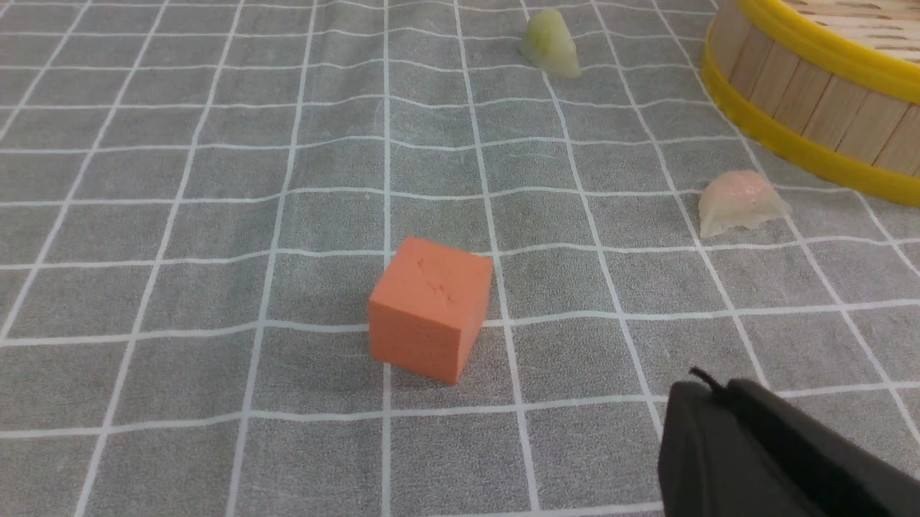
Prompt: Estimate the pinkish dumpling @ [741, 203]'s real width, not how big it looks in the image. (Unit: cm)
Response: 3 cm

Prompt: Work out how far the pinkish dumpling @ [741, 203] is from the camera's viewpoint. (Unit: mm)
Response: 320 mm

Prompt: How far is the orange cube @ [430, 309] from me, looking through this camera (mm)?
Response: 218 mm

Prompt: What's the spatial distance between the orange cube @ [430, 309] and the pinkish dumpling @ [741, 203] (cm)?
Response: 18 cm

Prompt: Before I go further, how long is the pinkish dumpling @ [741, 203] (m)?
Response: 0.04 m

